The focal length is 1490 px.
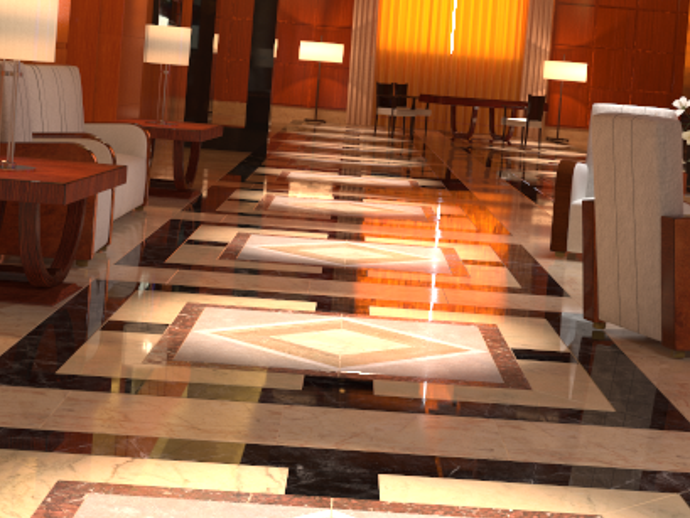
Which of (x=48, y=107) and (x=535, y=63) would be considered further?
(x=535, y=63)

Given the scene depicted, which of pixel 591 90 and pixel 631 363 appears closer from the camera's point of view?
pixel 631 363

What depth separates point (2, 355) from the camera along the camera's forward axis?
5.19m

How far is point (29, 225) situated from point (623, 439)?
103 inches

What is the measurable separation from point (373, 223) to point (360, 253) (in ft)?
5.83

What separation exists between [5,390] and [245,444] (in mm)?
889

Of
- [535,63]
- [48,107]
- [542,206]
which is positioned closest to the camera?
[48,107]

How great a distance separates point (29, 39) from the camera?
608 cm

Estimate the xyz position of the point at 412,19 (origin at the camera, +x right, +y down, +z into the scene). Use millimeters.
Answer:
(1299, -4620, 28569)

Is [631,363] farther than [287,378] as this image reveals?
Yes

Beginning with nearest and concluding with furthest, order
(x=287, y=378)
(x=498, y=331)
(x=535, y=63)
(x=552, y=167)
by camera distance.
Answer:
1. (x=287, y=378)
2. (x=498, y=331)
3. (x=552, y=167)
4. (x=535, y=63)

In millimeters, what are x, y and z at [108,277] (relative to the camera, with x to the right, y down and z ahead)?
(-1100, 80, 7095)

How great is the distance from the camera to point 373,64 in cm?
2863

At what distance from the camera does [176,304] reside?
6474 millimetres

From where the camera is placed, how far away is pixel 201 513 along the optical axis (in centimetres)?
358

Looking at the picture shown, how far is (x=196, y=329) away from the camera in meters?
5.91

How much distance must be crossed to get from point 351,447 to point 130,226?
5.13 m

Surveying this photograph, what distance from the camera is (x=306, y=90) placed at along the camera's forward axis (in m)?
28.9

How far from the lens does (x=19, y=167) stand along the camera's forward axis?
6264mm

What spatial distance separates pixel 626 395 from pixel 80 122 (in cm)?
539

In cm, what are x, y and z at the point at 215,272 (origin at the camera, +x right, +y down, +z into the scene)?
(-64, 6, 751)

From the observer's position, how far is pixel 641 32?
2867cm

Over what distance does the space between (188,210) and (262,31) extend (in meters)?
7.23
